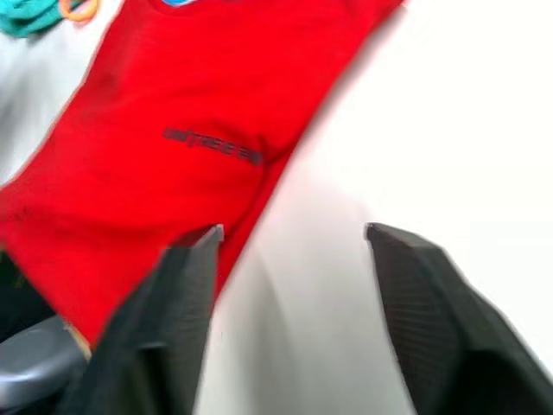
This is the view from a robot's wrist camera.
Taking the spot at pixel x=301, y=255 as the reference, how far behind it is the t-shirt at x=173, y=130 in depth?
Answer:
0.057 meters
Need to know the nearer one: the spot at pixel x=34, y=25 or the spot at pixel x=291, y=335.
Answer:
the spot at pixel x=291, y=335
Camera-wise, the spot at pixel x=381, y=274 or the spot at pixel x=156, y=269, which is closer?
Answer:
the spot at pixel x=156, y=269
How far from the camera would you say the spot at pixel x=460, y=324 is?
Answer:
0.060 meters
